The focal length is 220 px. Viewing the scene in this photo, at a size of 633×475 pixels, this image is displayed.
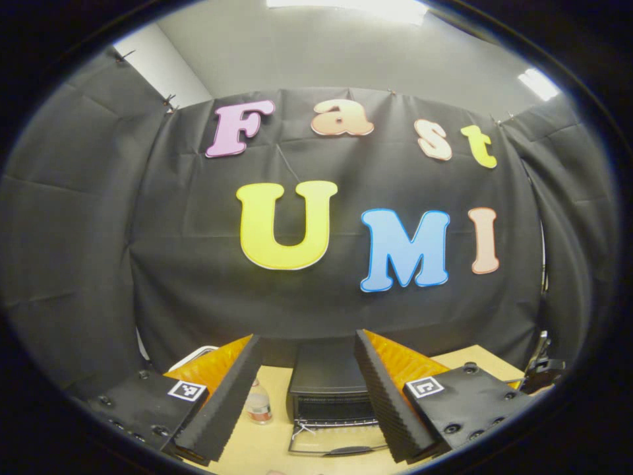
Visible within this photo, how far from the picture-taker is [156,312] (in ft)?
2.098

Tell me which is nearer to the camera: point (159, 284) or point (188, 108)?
point (159, 284)

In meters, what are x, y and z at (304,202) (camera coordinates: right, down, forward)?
(-0.043, -0.140, 0.739)

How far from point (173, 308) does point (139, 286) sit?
18.7 centimetres

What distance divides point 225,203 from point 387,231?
1.957ft

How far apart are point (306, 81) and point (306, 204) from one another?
6.099 feet

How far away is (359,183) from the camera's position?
0.746m

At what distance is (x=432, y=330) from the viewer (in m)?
0.665

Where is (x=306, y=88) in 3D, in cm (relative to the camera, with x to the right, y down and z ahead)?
(-3.3, -84.7, 80.9)

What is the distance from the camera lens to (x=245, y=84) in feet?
5.331

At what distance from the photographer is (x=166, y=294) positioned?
25.73 inches

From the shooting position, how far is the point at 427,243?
708mm

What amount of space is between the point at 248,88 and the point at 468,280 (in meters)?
2.684

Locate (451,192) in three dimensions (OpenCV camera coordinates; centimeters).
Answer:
(57.1, -21.6, 74.2)

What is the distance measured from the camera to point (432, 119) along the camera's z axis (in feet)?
2.537

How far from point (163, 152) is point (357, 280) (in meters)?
1.056

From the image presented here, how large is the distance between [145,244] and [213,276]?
34.7 centimetres

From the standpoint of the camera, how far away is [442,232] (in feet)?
2.334

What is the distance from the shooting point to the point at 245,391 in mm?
87
